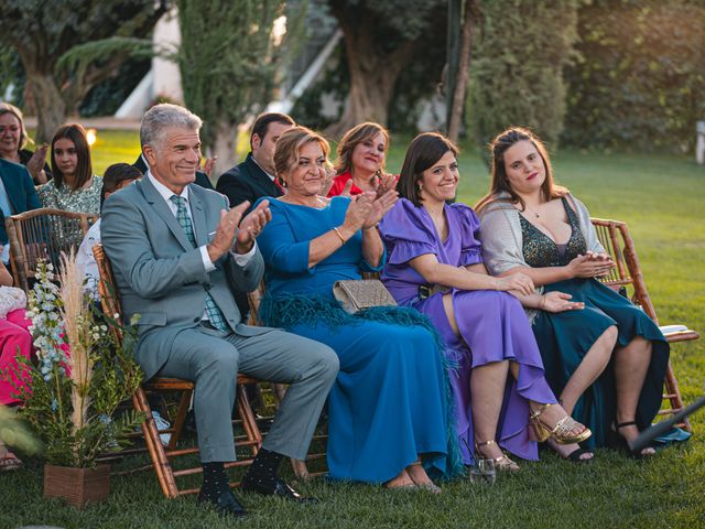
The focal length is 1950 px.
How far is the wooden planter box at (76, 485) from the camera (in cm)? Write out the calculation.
Opposite edges: (43, 485), (110, 486)
Actual size ~ 27.2 cm
Size in the image = sqrt((110 - 43)**2 + (486 - 485)**2) = 67 px
Depth = focal length * actual size / size in the image = 1950 * 27.2 / 67 = 791.6 cm
